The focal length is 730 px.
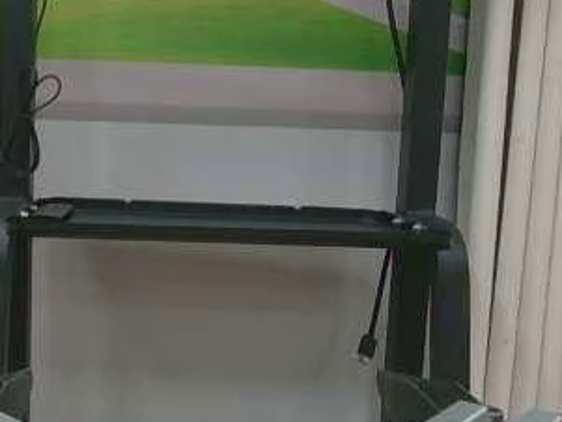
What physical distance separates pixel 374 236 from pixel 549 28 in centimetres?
40.1

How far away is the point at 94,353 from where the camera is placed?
1.046 m

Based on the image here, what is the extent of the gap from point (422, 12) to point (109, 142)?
448mm

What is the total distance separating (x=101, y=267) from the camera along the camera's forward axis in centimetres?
103.4

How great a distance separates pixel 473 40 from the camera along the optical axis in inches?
40.81

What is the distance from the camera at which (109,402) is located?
1059 millimetres

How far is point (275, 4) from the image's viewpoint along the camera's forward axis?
1.039m

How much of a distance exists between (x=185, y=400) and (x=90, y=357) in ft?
0.515

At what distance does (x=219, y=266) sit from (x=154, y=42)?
33.5cm

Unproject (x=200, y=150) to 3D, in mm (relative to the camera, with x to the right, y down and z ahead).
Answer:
(-116, -87, 1041)

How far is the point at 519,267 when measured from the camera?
1007 millimetres

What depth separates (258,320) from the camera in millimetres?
1092

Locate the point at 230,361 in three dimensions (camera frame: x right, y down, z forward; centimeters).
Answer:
(-7.7, 22.5, 109.0)

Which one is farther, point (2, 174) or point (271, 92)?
point (271, 92)

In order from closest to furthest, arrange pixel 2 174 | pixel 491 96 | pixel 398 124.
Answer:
pixel 2 174, pixel 491 96, pixel 398 124

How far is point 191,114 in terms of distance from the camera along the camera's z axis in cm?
103.2

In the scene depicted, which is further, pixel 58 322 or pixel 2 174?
pixel 58 322

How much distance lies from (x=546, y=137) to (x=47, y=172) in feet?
2.185

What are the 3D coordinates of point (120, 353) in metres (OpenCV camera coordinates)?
(-0.237, 0.211, 1.054)

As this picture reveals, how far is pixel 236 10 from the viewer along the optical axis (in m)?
1.029

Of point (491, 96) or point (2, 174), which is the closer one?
point (2, 174)

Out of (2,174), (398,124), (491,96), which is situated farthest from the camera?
(398,124)

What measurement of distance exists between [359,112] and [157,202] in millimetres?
322
